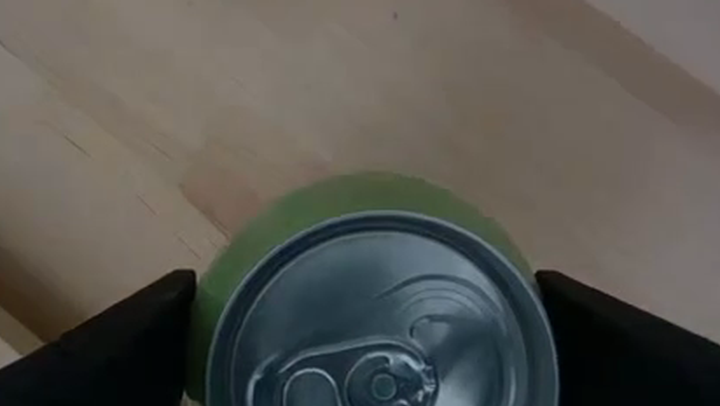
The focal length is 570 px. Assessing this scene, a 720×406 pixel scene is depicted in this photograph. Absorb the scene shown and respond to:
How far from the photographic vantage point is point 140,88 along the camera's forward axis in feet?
0.713

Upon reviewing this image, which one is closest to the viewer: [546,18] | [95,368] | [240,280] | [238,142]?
[95,368]

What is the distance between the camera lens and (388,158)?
0.662 ft

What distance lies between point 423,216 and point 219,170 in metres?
0.145

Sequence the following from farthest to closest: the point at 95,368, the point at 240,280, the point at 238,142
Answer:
1. the point at 238,142
2. the point at 240,280
3. the point at 95,368

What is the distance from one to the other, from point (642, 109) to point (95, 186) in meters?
0.205

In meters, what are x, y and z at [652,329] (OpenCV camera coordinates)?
(0.041, 0.018, 0.083)

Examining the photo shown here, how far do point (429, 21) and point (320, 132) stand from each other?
0.053 meters

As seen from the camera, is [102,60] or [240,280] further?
[102,60]

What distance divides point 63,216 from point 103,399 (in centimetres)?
19.7

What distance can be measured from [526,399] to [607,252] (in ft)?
0.382

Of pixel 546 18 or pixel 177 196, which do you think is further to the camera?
pixel 177 196

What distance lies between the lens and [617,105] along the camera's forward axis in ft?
0.603

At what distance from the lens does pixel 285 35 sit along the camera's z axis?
7.94 inches

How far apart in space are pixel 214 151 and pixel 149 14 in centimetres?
5.8

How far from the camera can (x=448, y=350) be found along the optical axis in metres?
0.089

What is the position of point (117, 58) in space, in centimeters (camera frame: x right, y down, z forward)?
(-9.6, -5.7, 21.7)

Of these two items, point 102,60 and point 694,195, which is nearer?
point 694,195

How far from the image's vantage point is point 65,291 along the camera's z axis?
242mm

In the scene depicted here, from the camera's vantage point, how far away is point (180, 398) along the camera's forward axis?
0.093m

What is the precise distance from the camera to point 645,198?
0.187m

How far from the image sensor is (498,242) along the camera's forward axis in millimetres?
90

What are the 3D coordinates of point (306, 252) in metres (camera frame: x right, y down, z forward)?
(-0.008, 0.008, 0.086)
